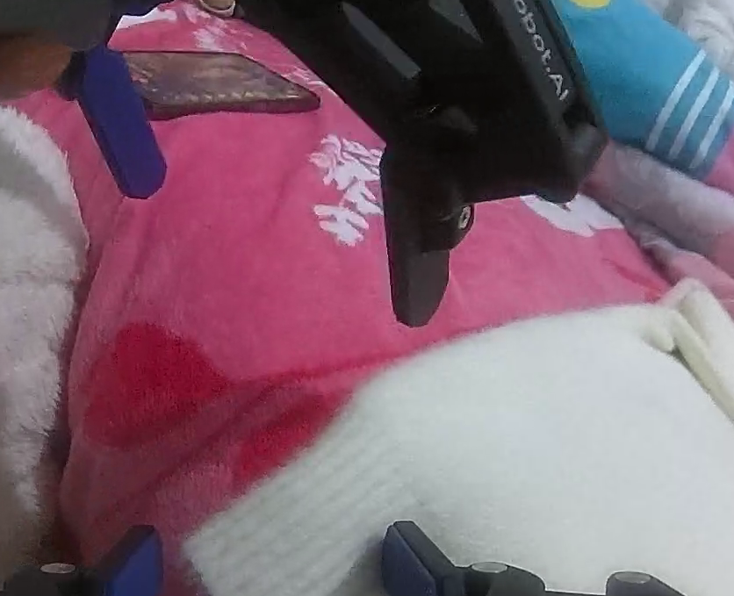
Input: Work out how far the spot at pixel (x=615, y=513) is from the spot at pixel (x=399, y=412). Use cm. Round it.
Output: 8 cm
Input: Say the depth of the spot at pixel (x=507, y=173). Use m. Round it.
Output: 0.11 m
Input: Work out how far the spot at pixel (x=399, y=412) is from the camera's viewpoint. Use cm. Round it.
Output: 18 cm
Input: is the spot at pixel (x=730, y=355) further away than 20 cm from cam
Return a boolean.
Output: True
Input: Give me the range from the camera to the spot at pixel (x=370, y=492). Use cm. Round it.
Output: 15 cm
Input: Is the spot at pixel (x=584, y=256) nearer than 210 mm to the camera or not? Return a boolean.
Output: False
